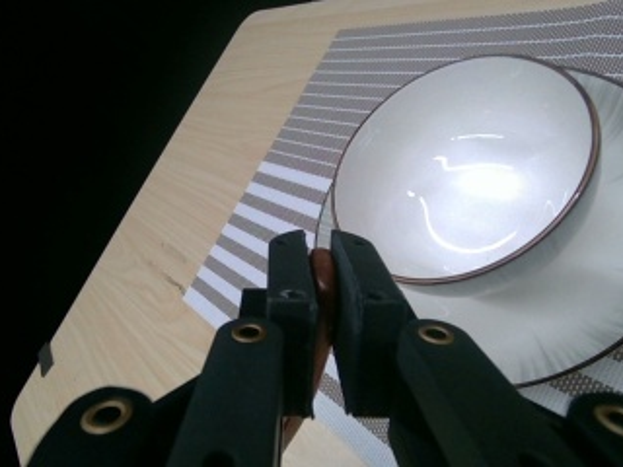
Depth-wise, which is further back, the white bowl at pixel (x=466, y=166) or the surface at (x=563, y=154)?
white bowl at pixel (x=466, y=166)
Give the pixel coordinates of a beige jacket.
Not in the image
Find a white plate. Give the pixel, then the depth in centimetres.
(x=612, y=292), 19 centimeters
